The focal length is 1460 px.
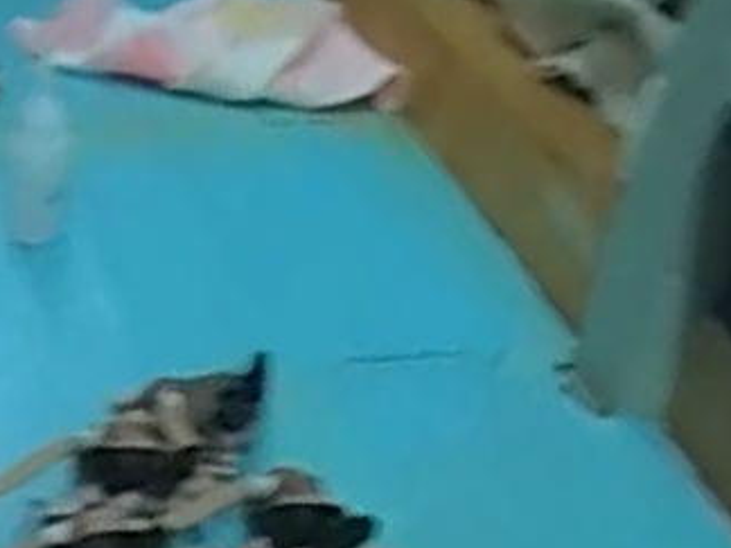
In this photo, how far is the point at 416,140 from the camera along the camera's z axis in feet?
2.568

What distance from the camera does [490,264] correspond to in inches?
27.31

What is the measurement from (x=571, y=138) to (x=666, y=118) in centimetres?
16.7

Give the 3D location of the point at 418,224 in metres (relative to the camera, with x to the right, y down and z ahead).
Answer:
(0.025, -0.024, 0.707)

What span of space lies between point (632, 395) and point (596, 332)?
30mm

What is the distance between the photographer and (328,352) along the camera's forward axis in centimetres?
60.9

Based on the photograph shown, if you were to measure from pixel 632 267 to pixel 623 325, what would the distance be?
0.026 meters

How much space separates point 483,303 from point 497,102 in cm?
14.2

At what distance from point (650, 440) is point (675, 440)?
0.010m

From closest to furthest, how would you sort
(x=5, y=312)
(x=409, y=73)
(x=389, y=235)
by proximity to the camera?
1. (x=5, y=312)
2. (x=389, y=235)
3. (x=409, y=73)

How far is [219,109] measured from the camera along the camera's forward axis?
76.9 centimetres

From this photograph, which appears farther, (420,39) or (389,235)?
(420,39)

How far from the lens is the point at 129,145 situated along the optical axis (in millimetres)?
714

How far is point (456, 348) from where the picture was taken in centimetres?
62.5

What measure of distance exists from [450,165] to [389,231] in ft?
0.268

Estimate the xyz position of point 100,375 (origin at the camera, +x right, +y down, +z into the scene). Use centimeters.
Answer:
(-10.4, 4.0, 56.7)

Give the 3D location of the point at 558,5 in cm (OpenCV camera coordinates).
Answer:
(9.6, -13.5, 73.7)

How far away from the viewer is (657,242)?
57.9 cm

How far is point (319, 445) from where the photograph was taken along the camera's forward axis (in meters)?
0.552

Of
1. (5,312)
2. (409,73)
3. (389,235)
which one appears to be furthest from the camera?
(409,73)

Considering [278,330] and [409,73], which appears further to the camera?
[409,73]

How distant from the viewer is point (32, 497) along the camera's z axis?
0.488 metres

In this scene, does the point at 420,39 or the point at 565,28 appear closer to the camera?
the point at 565,28
